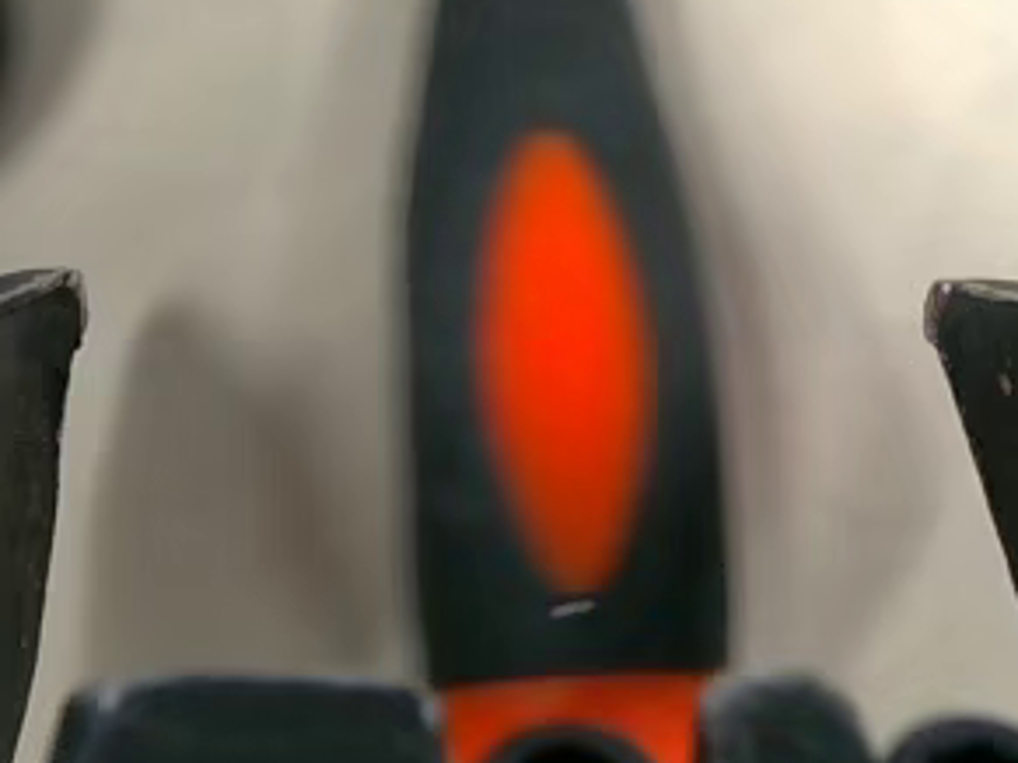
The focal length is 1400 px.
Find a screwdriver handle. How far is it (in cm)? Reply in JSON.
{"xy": [561, 372], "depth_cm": 9.8}
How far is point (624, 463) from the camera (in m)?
0.096
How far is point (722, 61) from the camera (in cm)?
12.4
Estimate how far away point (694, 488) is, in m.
0.097
